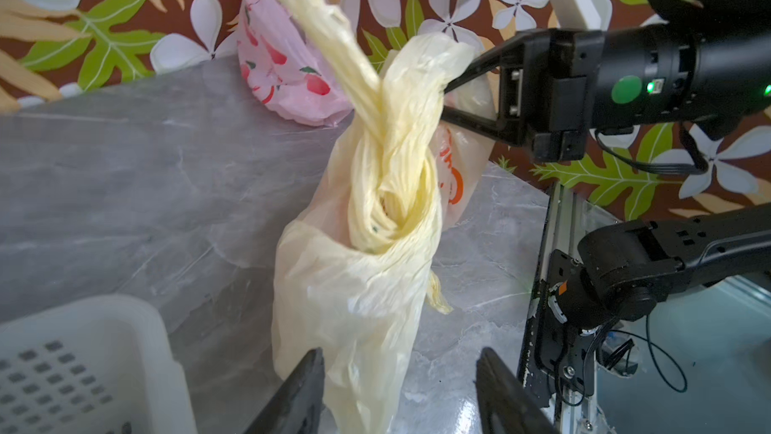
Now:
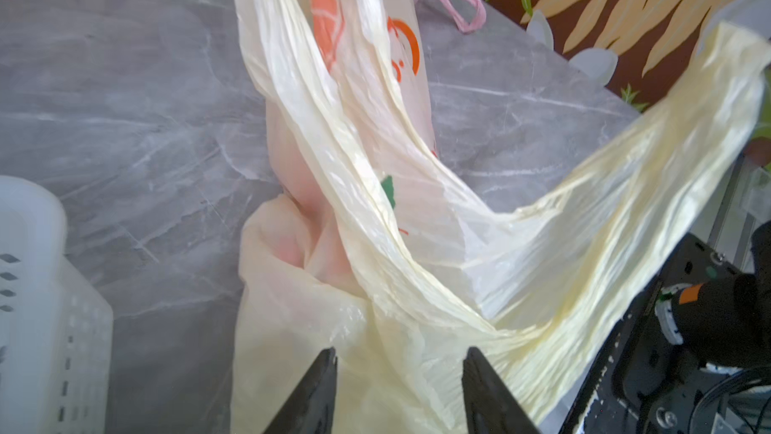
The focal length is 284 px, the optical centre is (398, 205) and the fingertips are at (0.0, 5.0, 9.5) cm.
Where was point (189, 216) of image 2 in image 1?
[196, 309]
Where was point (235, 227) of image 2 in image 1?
[241, 310]
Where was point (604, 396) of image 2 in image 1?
[532, 370]
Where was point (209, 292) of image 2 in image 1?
[228, 370]
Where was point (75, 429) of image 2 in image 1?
out of view
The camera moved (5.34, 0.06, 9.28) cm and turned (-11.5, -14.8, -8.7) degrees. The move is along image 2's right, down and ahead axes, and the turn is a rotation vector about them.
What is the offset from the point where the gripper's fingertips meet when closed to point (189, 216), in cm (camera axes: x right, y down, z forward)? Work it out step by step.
Match in image 1: (196, 309)
Lens distortion: small
With the camera's turn undone = (196, 309) rotated by (11.5, 14.8, 8.7) degrees = (289, 218)
Disparity in x = 289 − 189 = 100 px
Pixels from centre = 289 − 398 = -109 px
Depth = (focal length × move right − pixels from centre × move ahead) ÷ disparity = (284 × 5.34 − (-109) × 9.28) ÷ 100 = (1516.56 − (-1011.52)) ÷ 100 = 2528.08 ÷ 100 = 25.3 cm
Right of the camera = (x − centre x) × depth ÷ focal length = (189 − 398) × 25.3 ÷ 284 = -18.6 cm
Down from the camera = (y − centre y) × depth ÷ focal length = (216 − 205) × 25.3 ÷ 284 = 1.0 cm
Offset = (right, down, depth) − fingertips = (-18.6, 1.0, 25.3) − (0.0, 5.0, 9.5) = (-18.6, -4.0, 15.8) cm
Would closing now pinch that exact spot? no
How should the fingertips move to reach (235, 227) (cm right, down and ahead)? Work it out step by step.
Match in image 1: (241, 310)
Lens distortion: small
With the camera's turn undone = (241, 310) rotated by (11.5, 14.8, 8.7) degrees = (323, 226)
Disparity in x = 323 − 235 = 88 px
Pixels from centre = 323 − 398 = -75 px
Depth = (focal length × move right − pixels from centre × move ahead) ÷ disparity = (284 × 5.34 − (-75) × 9.28) ÷ 88 = (1516.56 − (-696)) ÷ 88 = 2212.56 ÷ 88 = 25.1 cm
Right of the camera ≈ -14.4 cm
Down from the camera ≈ 1.8 cm
Offset = (right, down, depth) − fingertips = (-14.4, 1.8, 25.1) − (0.0, 5.0, 9.5) = (-14.4, -3.2, 15.6) cm
Would closing now pinch that exact spot? no
